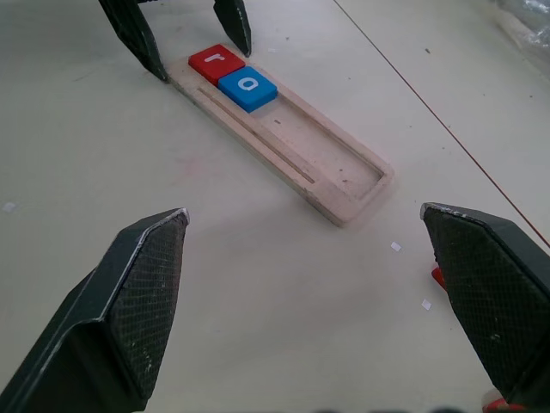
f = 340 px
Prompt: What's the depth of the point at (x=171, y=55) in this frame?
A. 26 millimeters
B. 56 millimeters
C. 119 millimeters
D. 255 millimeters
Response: D. 255 millimeters

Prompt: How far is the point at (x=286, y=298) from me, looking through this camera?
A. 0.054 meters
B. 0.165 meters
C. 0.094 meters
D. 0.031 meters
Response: B. 0.165 meters

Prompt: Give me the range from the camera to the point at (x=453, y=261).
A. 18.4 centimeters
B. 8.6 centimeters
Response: B. 8.6 centimeters

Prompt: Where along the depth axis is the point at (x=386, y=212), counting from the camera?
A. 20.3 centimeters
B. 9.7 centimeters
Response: A. 20.3 centimeters

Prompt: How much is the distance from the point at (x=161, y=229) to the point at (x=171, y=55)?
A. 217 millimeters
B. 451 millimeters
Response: A. 217 millimeters

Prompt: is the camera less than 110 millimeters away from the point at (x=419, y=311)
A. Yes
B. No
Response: B. No

